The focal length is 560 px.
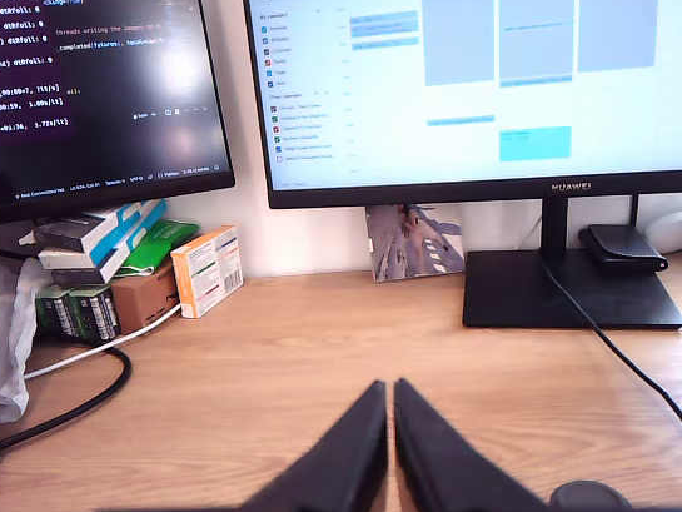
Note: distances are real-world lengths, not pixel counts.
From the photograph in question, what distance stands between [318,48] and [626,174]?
0.976 feet

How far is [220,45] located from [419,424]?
618 mm

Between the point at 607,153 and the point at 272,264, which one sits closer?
the point at 607,153

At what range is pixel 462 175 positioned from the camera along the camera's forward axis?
20.72 inches

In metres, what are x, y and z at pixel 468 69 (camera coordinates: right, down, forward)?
(0.111, -0.163, 0.493)

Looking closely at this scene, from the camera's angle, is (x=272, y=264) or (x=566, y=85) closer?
(x=566, y=85)

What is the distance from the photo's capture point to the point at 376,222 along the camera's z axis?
25.35 inches

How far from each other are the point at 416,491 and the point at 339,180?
0.469 m

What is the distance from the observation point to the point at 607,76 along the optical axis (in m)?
0.476

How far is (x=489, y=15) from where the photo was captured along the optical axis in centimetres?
47.6

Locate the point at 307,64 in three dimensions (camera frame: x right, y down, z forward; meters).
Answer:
(-0.030, -0.174, 0.519)

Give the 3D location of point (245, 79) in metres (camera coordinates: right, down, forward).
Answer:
(-0.107, -0.200, 0.653)

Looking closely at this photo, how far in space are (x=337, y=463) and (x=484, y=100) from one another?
0.461m

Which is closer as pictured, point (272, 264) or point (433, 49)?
point (433, 49)

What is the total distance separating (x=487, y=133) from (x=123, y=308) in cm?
40.9

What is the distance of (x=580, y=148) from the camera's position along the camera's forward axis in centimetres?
49.9

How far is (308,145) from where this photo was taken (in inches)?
21.40

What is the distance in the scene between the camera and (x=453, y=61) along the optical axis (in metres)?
0.494

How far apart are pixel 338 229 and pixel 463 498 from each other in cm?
62.4

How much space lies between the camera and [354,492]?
86mm

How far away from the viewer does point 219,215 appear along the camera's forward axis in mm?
717
